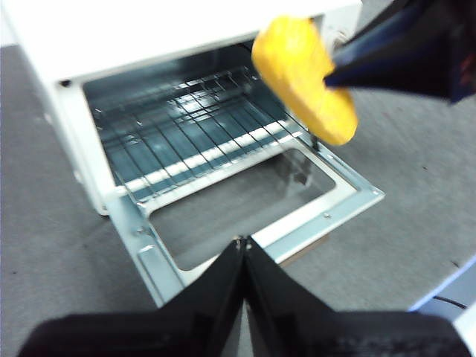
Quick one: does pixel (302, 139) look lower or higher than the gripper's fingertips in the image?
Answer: higher
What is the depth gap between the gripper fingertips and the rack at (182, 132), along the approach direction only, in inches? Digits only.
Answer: 14.8
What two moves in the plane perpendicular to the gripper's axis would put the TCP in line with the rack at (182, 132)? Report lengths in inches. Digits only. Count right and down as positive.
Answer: (-3.5, 1.4)
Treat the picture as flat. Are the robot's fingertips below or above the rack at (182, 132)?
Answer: below
